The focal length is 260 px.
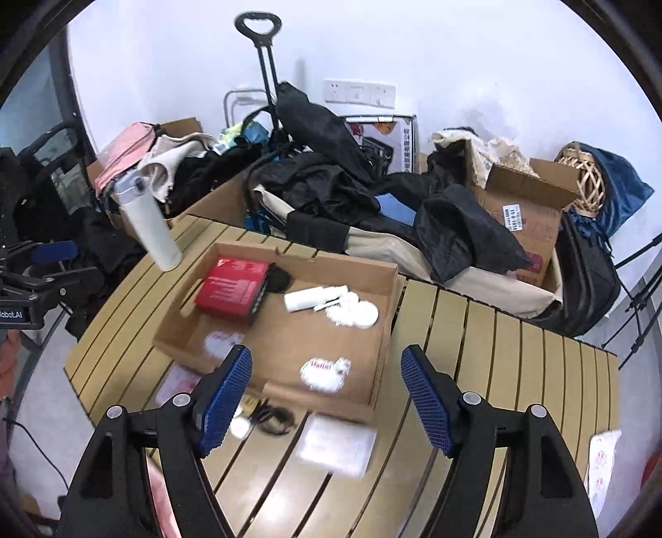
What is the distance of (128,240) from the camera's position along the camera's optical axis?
700 millimetres

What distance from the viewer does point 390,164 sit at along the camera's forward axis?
2.418 ft

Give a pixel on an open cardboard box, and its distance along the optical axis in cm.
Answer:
[385,331], 30.3 cm

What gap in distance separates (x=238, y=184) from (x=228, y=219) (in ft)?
0.38

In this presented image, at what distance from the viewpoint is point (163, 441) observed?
5.1cm

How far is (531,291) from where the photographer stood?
373mm

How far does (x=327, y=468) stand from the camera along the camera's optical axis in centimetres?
25.1

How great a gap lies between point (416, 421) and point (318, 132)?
0.70 m

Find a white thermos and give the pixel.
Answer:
(145, 218)

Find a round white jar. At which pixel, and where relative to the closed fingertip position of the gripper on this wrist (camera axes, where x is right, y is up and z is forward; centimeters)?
(359, 315), offset (4.7, -1.4, 24.2)

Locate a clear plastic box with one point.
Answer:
(334,444)

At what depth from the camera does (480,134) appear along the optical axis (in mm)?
585

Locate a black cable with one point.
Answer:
(272,416)

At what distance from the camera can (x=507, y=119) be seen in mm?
501

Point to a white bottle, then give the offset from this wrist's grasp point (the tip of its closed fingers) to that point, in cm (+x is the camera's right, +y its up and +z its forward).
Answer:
(310, 299), offset (-2.5, 0.8, 25.2)

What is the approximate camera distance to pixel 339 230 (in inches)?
20.03

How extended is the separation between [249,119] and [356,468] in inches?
35.32

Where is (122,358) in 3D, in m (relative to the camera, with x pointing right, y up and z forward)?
(-0.384, -0.145, 0.346)

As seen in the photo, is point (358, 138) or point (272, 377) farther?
point (358, 138)

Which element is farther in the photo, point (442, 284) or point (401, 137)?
point (401, 137)

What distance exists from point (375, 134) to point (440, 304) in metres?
0.57

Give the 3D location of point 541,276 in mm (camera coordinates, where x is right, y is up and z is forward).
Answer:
(502, 9, 437)

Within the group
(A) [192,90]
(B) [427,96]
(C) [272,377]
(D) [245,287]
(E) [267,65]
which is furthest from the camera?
(A) [192,90]
